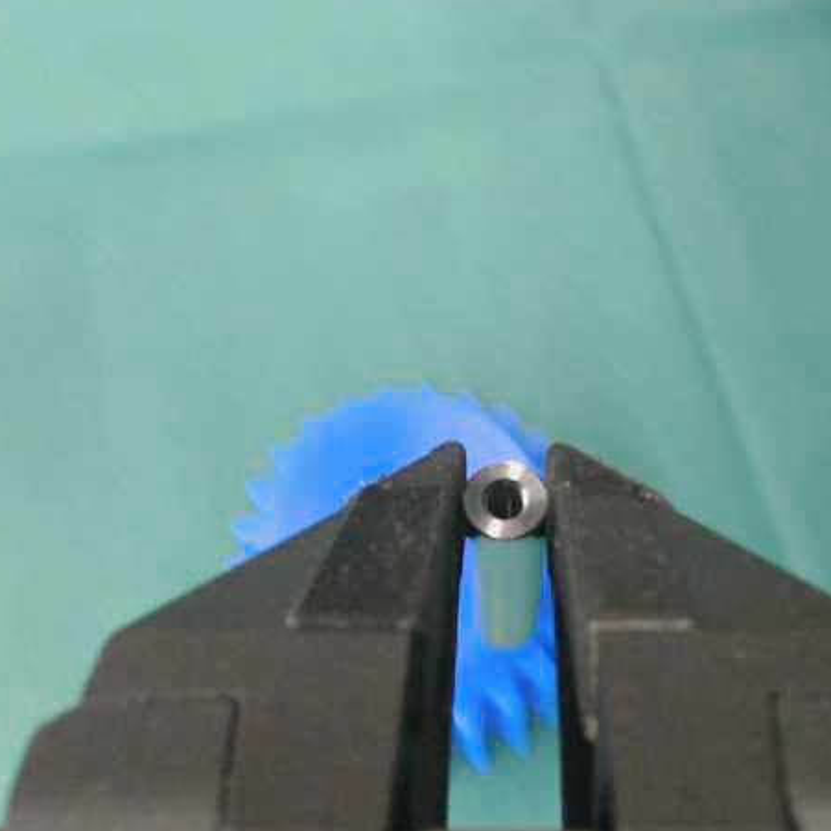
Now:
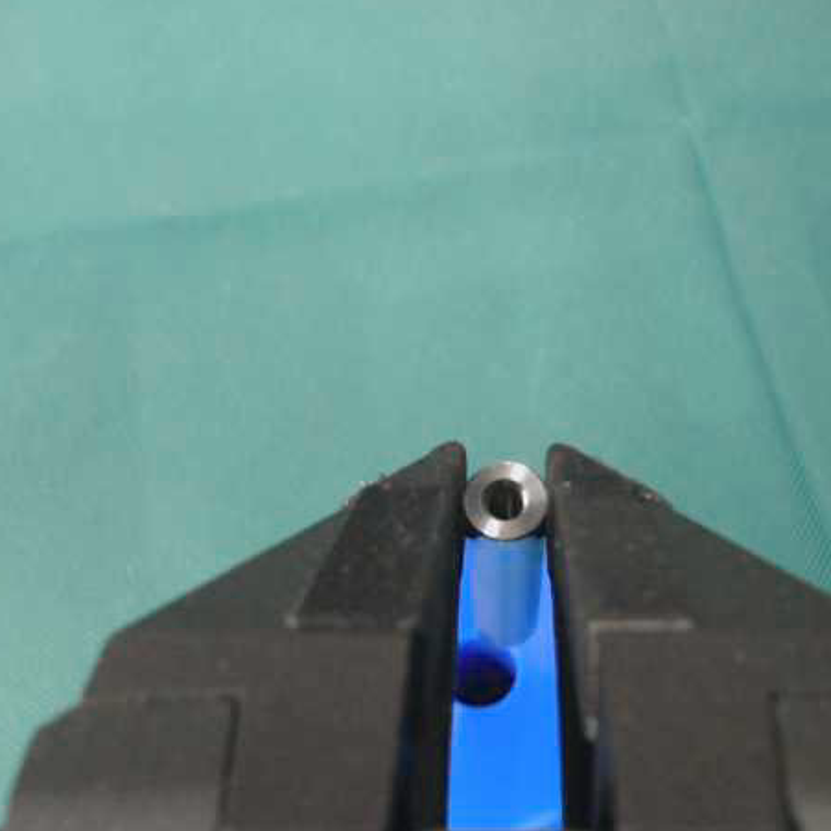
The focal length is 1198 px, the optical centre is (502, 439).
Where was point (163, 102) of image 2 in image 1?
[108, 39]
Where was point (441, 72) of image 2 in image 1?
[370, 5]
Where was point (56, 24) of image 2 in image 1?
out of view
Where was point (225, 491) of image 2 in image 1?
[175, 385]
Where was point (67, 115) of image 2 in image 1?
[18, 54]
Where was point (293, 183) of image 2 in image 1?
[233, 109]
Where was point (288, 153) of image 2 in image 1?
[227, 82]
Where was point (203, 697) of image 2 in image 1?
on the gripper
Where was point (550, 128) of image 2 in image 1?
[472, 52]
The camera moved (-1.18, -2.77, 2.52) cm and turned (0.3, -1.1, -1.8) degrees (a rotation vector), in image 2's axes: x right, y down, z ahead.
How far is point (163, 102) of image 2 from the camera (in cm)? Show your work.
Same point in image 1: (108, 39)
Lens distortion: small
Without the rotation = (108, 39) rotated by (-0.3, 1.1, 1.8) degrees = (147, 37)
Shift in y = 37 - 102 = -65 px
Pixels from centre = 37 - 439 = -402 px
Depth = (focal length * move down - pixels from centre * move ahead) / shift = (1198 * (-2.77) - (-402) * 2.52) / (-65) = (-3318.46 - (-1013.04)) / (-65) = -2305.42 / (-65) = 35.5 cm
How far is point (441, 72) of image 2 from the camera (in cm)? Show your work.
Same point in image 1: (370, 5)
Lens distortion: small
Without the rotation = (370, 5) rotated by (-0.3, 1.1, 1.8) degrees = (407, 9)
Shift in y = 9 - 72 = -63 px
Pixels from centre = 9 - 439 = -430 px
Depth = (focal length * move down - pixels from centre * move ahead) / shift = (1198 * (-2.77) - (-430) * 2.52) / (-63) = (-3318.46 - (-1083.6)) / (-63) = -2234.86 / (-63) = 35.5 cm
